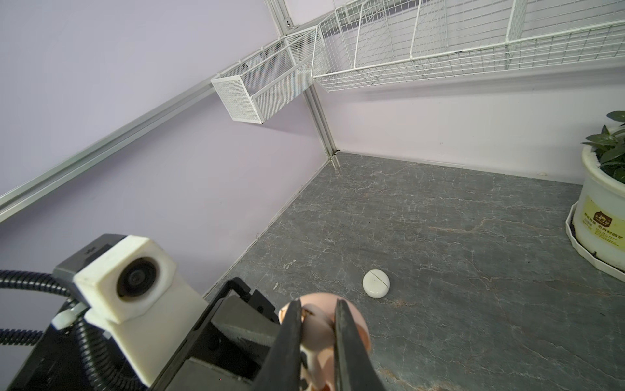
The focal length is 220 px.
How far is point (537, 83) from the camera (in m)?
0.400
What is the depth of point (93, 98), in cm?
41.3
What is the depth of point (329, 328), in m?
0.081
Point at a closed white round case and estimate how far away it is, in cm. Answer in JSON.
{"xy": [376, 283], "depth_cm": 40.9}
